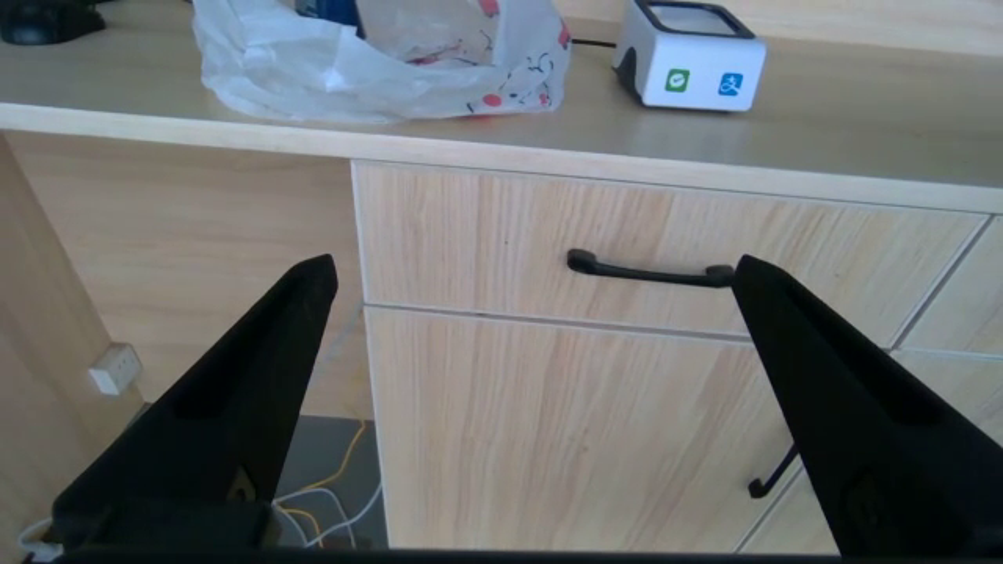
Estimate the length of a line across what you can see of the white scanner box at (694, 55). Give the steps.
Actual size ≈ 12.6 cm
Edges: (615, 50), (764, 60)
Size in pixels = √((764 - 615)² + (60 - 50)²) = 149 px
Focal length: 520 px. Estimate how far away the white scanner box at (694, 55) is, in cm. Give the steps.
Distance = focal length × actual size / size in pixels = 520 × 12.6 / 149 = 44.0 cm
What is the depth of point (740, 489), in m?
0.583
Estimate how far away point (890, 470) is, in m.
0.077
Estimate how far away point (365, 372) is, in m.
1.134
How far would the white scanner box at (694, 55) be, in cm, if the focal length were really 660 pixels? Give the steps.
Distance = focal length × actual size / size in pixels = 660 × 12.6 / 149 = 55.8 cm
